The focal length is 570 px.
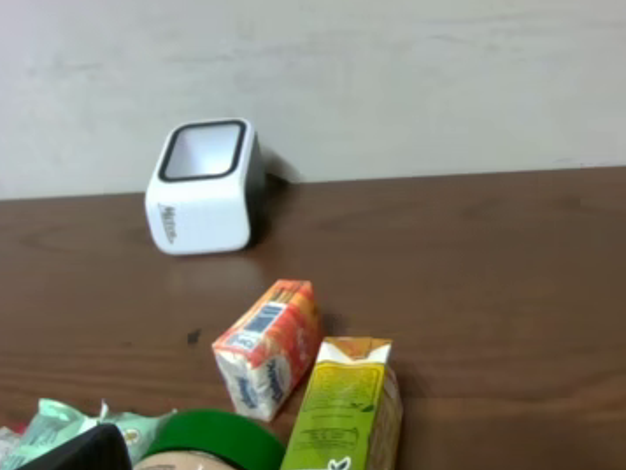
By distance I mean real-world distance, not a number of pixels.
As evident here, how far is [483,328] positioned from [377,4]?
1.082 feet

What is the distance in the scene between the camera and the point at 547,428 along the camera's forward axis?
286 mm

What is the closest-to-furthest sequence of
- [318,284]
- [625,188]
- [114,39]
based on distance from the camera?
[318,284], [625,188], [114,39]

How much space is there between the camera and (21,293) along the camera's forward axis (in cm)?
52.2

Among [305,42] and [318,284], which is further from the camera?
[305,42]

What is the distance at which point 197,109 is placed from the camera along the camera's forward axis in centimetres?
63.1

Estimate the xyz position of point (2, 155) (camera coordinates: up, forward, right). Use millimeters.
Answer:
(89, 712, -345)

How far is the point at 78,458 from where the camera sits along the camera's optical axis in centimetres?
8.6

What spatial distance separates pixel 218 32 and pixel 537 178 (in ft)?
1.146

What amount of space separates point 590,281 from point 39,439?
0.360 m

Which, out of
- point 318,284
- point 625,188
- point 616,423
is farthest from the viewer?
point 625,188

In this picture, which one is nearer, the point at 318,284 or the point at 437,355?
the point at 437,355

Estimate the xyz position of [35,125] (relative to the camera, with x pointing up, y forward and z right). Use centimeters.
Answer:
(11.9, 68.4, -29.7)

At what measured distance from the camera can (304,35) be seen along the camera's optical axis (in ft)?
1.865

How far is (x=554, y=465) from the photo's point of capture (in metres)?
0.264

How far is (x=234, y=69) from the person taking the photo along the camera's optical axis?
0.601 metres

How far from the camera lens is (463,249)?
46.4 cm

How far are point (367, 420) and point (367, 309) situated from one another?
0.560 feet

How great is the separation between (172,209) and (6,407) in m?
0.193

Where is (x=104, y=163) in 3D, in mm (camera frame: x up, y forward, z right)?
(79, 689, -229)

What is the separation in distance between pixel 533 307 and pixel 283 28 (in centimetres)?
36.2

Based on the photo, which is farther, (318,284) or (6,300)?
(6,300)

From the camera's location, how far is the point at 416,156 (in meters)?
0.602
